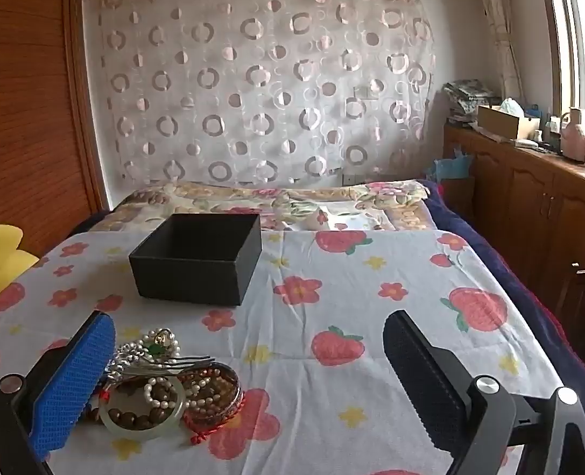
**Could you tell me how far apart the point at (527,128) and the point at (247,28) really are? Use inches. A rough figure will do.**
68 inches

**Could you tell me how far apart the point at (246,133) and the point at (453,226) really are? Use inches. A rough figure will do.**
57 inches

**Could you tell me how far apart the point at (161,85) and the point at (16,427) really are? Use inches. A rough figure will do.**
89 inches

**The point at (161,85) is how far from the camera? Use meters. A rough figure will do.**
1.90 meters

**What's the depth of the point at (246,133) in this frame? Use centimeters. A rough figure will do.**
207 centimeters

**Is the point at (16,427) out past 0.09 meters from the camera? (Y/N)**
N

